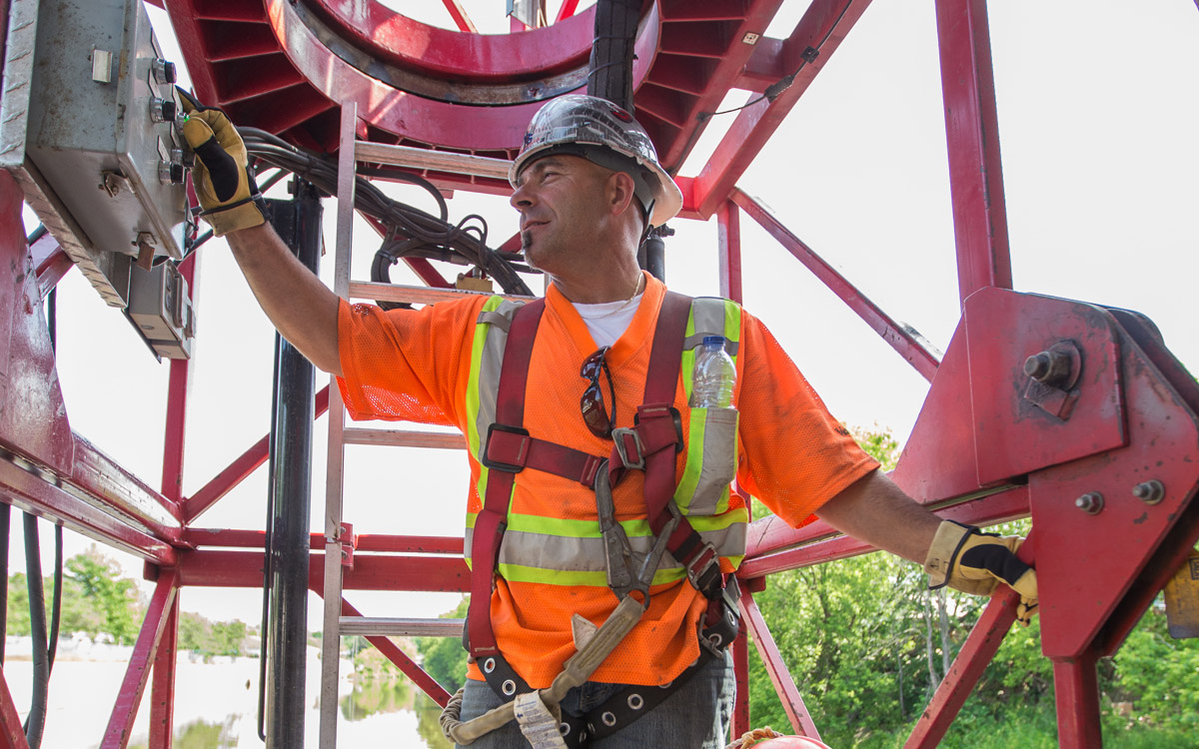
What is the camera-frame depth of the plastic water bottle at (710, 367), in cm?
215.6
